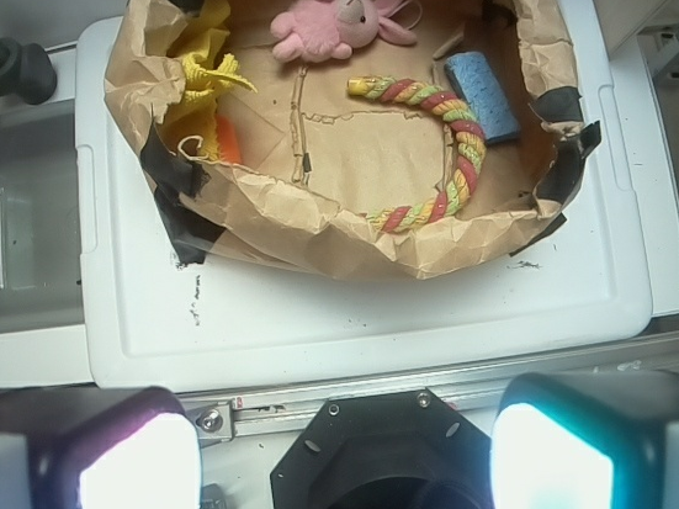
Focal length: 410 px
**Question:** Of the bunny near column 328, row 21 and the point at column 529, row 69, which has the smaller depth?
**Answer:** The point at column 529, row 69, I think.

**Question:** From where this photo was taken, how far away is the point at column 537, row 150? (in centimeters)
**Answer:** Maybe 28.2 cm.

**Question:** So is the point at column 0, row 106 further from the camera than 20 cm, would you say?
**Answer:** Yes.

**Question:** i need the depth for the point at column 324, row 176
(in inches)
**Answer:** 11.9 in or so.

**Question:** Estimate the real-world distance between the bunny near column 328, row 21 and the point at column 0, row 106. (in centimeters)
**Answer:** ~27.7 cm

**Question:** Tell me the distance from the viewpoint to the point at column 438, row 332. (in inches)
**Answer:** Close to 11.3 in.

